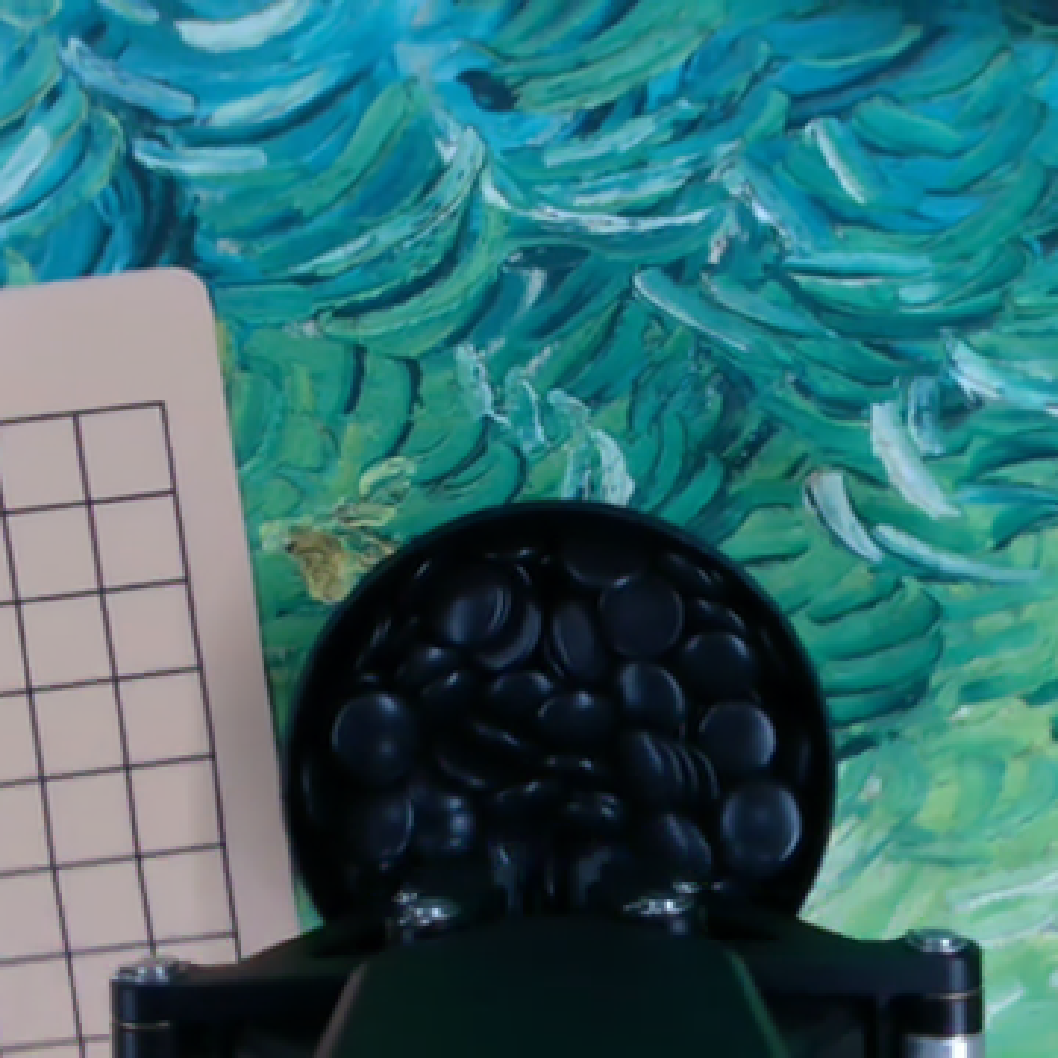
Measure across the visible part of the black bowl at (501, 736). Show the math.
Actual size ≈ 12.6 cm
Edge pixels: (294, 712), (823, 706)
Size in pixels = √((823 - 294)² + (712 - 706)²) = 529 px
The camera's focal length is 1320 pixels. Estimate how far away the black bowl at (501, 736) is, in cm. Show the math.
Depth = focal length · actual size / size in pixels = 1320 · 12.6 / 529 = 31.4 cm
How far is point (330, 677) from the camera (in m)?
0.314
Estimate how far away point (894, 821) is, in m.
0.357
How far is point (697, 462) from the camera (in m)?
0.353
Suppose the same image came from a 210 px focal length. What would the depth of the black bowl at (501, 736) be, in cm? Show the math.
Depth = focal length · actual size / size in pixels = 210 · 12.6 / 529 = 5.0 cm
